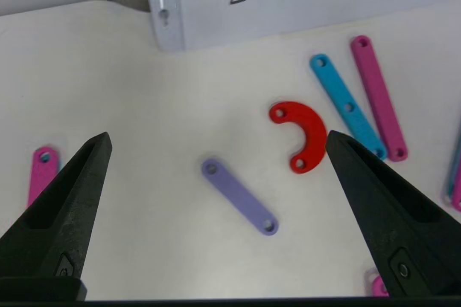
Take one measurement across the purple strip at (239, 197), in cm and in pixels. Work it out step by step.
Real size ≈ 8.8 cm
Endpoints: (204, 162), (275, 232)
Size in pixels = √((275 - 204)² + (232 - 162)²) = 100 px
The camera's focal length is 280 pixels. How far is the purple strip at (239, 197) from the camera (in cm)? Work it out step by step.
Depth = focal length × real size / size in pixels = 280 × 8.8 / 100 = 24.6 cm
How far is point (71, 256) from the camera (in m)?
0.082
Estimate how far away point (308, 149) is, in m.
0.256
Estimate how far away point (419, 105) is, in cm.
27.9
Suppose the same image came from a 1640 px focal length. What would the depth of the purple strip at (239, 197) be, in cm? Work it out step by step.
Depth = focal length × real size / size in pixels = 1640 × 8.8 / 100 = 144.3 cm
